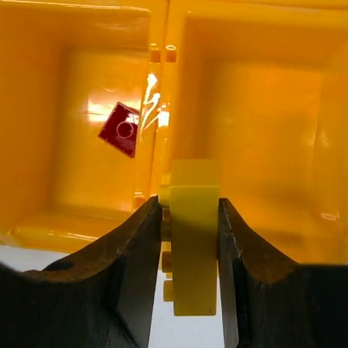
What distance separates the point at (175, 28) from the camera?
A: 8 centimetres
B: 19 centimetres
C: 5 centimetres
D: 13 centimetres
B
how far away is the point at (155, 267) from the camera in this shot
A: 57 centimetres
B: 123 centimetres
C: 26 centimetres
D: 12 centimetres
D
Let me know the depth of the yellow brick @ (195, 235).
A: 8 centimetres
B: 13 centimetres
B
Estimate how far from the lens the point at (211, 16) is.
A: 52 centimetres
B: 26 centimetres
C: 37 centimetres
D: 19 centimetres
D
